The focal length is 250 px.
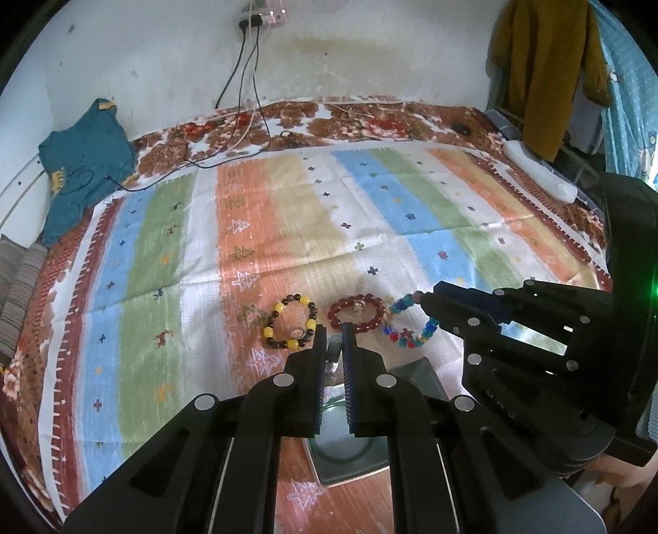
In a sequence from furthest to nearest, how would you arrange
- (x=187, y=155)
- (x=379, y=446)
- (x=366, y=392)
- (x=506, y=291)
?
(x=187, y=155) → (x=379, y=446) → (x=506, y=291) → (x=366, y=392)

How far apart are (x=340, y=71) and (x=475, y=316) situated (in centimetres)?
107.2

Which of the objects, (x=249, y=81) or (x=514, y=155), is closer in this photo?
(x=249, y=81)

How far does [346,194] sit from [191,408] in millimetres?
520

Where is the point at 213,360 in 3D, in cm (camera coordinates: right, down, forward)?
(-15.2, 11.3, 27.9)

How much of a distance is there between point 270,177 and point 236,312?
36.5cm

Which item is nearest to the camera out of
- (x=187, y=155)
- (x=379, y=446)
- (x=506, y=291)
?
(x=506, y=291)

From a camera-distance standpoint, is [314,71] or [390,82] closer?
[314,71]

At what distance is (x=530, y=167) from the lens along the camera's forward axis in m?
0.744

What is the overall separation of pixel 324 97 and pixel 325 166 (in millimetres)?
510

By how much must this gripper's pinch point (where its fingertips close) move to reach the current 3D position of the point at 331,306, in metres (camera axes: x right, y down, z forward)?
(-0.003, 0.015, 0.221)

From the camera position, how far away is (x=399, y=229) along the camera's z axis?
1.524ft

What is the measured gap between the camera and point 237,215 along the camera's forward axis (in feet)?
1.534

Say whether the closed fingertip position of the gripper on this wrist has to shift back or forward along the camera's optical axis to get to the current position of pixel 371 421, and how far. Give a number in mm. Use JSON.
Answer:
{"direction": "back", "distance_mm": 65}

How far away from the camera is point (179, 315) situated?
0.315 metres

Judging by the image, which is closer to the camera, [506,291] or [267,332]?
[506,291]

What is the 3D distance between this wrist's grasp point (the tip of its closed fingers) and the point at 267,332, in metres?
0.209

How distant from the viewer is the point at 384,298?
1.194 ft

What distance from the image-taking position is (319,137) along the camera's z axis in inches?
29.06

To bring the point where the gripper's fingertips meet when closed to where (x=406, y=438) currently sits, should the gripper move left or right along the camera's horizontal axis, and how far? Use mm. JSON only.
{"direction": "right", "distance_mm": 19}

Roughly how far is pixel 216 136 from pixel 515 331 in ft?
3.153

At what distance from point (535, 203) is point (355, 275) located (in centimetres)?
73.3

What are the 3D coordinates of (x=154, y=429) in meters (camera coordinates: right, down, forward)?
(-0.219, 0.194, 0.204)

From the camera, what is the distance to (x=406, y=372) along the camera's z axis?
0.792ft

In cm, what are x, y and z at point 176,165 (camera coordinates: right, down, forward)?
(-47.4, -31.8, 60.8)

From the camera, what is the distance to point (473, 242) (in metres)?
0.461

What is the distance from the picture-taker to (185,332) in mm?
300
